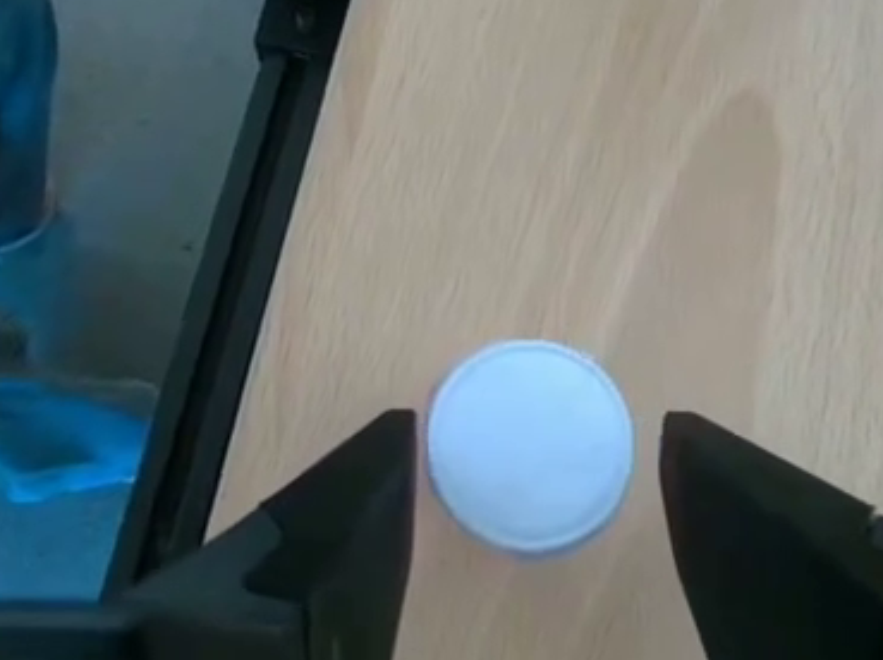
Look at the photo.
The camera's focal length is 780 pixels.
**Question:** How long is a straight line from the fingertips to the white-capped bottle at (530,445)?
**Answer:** 0.016 metres

